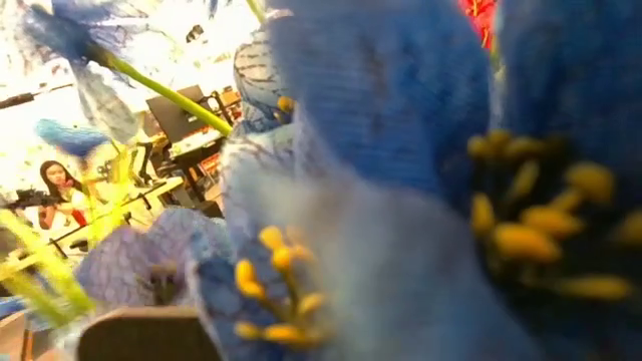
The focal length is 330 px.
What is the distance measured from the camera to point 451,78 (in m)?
0.045

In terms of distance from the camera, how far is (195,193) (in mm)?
3028
